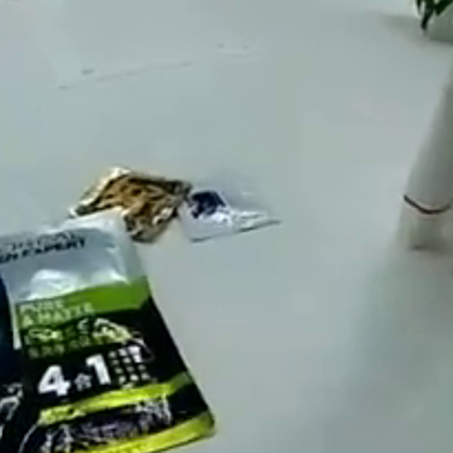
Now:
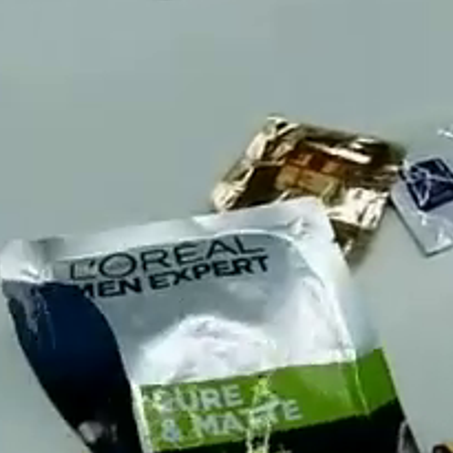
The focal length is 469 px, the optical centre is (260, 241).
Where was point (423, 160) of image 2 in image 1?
[202, 191]
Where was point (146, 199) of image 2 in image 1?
[32, 209]
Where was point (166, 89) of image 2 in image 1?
[52, 148]
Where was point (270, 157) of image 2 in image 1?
[109, 189]
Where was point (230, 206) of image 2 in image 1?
[80, 213]
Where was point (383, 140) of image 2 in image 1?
[179, 180]
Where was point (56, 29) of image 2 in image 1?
out of view
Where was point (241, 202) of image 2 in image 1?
[87, 211]
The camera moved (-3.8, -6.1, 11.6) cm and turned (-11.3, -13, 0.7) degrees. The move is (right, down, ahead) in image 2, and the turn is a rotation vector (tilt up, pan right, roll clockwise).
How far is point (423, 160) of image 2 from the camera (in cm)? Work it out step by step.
Same point in image 1: (202, 191)
Lens distortion: too large to triangulate
Depth by eye ≈ 19.7 cm
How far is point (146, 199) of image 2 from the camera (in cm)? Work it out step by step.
Same point in image 1: (32, 209)
Lens distortion: too large to triangulate
Depth by eye ≈ 18.7 cm
